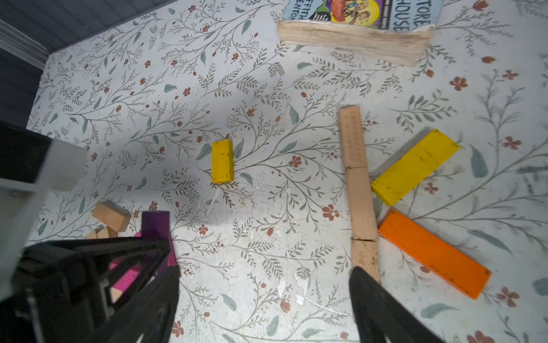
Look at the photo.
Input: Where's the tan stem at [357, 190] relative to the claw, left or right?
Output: Looks like right.
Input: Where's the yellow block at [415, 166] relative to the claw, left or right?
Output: Looks like right.
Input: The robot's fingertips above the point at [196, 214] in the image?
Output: No.
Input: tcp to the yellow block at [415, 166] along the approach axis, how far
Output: Approx. 0.128 m.
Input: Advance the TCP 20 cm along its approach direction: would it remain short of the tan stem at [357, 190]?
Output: no
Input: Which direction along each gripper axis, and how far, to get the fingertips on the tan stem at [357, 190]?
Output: Go 0.105 m right, 0.033 m down and 0.126 m forward.
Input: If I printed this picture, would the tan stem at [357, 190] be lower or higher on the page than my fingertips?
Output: In the picture, the tan stem at [357, 190] appears higher than the fingertips.
